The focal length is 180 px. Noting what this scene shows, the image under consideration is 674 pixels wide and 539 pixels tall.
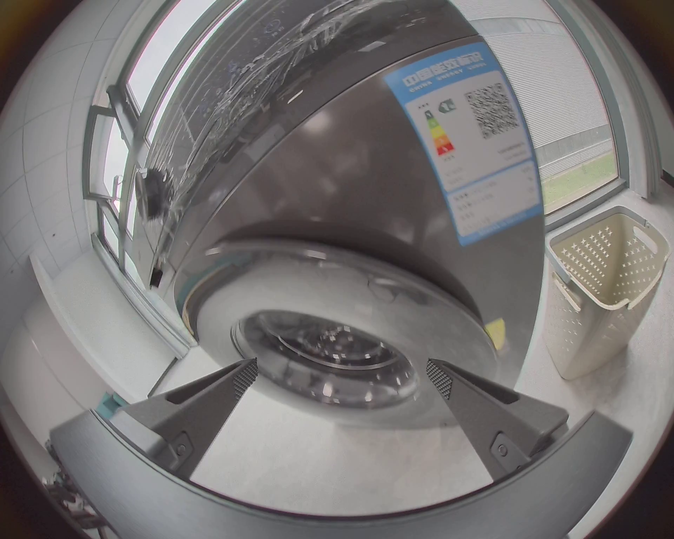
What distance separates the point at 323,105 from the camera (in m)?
0.076

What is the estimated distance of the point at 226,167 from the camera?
105 millimetres

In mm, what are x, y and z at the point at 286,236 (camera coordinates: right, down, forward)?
(-38, -24, 132)

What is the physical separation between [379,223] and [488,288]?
0.101 m

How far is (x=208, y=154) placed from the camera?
3.84 inches

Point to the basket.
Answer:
[603, 288]

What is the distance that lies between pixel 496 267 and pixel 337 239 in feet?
0.386

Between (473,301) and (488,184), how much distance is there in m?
0.092

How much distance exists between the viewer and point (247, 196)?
0.118 m

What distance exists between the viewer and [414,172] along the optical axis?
88 millimetres

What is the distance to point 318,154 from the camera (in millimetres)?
93

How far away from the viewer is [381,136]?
8.1cm

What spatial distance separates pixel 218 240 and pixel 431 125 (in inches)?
7.20

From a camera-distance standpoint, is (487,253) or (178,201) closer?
(487,253)

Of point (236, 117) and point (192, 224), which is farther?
point (192, 224)

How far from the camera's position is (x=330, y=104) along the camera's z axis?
7.5 centimetres

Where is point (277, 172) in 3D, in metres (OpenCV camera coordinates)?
(-0.038, -0.061, 0.104)

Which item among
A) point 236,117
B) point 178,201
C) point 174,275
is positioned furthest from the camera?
point 174,275
